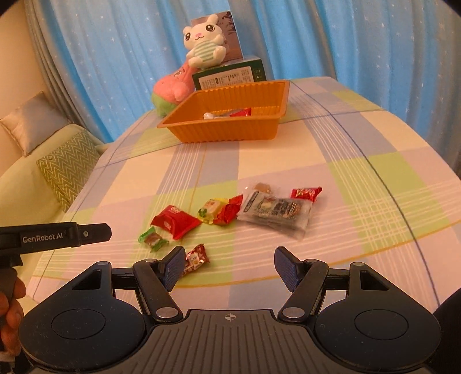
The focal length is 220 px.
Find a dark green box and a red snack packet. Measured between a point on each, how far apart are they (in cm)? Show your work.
Dark green box: at (245, 70), depth ≈ 52.6 cm
Red snack packet: at (172, 220), depth ≈ 27.5 cm
Difference in the image plane ≈ 40.5 cm
Depth difference = 52.6 − 27.5 = 25.1 cm
Distance = √(difference in the image plane² + depth difference²) = √(40.5² + 25.1²) = 47.6 cm
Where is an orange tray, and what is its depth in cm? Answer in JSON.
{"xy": [266, 99], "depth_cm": 50.5}
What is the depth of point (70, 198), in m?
1.022
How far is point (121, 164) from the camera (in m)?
0.501
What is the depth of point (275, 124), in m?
0.372
